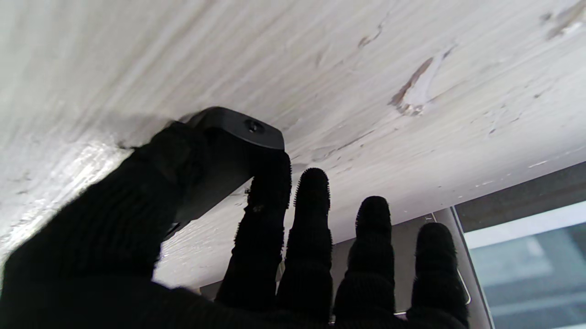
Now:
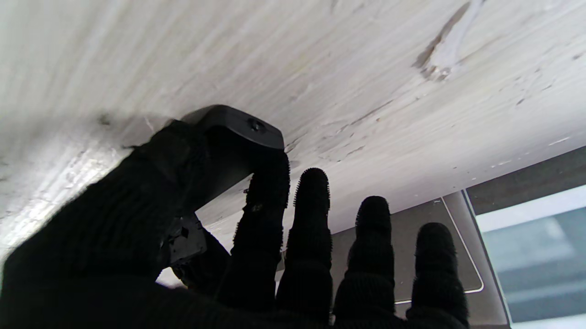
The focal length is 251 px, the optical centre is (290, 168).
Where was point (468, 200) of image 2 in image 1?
[456, 218]
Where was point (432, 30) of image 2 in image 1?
[403, 78]
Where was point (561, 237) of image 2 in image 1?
[542, 255]
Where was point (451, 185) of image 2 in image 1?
[439, 202]
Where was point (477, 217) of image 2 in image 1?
[465, 234]
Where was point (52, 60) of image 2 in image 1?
[86, 100]
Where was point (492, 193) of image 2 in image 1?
[478, 210]
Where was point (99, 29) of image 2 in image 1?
[127, 79]
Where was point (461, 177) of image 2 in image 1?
[447, 195]
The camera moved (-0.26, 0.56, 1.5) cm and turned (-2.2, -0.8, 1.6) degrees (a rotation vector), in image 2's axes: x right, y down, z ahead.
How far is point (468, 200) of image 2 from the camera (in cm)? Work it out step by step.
Match in image 1: (456, 218)
Lens distortion: small
Corrected for the turn = (456, 218) rotated by (2.2, 0.8, -1.6) degrees = (461, 204)
Shift in x = 461 - 468 = -7 px, too small to triangulate
Estimated depth ≈ 42.1 cm
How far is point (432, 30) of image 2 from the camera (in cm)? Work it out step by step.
Match in image 1: (403, 78)
Lens distortion: small
Corrected for the turn = (403, 78) rotated by (2.2, 0.8, -1.6) degrees = (406, 63)
Shift in y = 63 - 30 = 33 px
Pixels from centre = 63 - 168 = -105 px
Depth = (focal length * move down - pixels from centre * move ahead) / shift = (251 * 0.56 - (-105) * 1.5) / 33 = (140.56 - (-157.5)) / 33 = 298.06 / 33 = 9.0 cm
